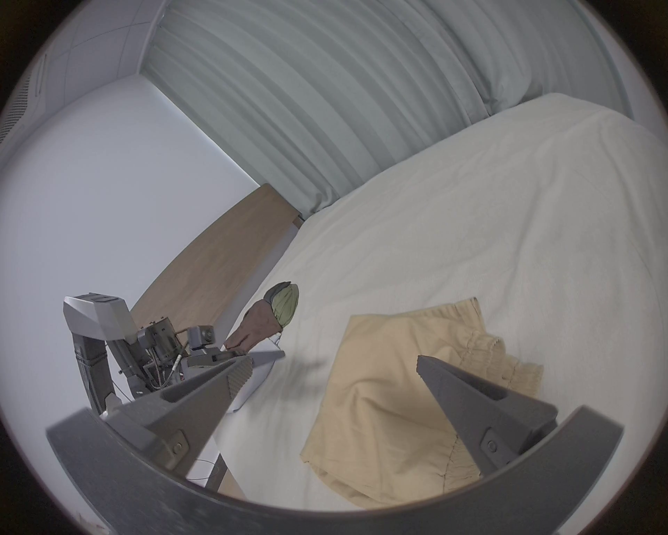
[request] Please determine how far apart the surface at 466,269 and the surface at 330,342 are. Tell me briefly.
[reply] About 287 mm, straight-line.
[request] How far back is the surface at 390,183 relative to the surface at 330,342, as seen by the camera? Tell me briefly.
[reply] Roughly 433 mm farther from the camera.
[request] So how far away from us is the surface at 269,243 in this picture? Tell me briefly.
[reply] Roughly 1235 mm.
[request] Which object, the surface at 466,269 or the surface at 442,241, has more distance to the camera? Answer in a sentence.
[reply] The farther one is the surface at 442,241.
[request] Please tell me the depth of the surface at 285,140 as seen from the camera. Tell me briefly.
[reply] Roughly 1084 mm.
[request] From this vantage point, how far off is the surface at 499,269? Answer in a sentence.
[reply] The surface at 499,269 sits about 202 mm away.
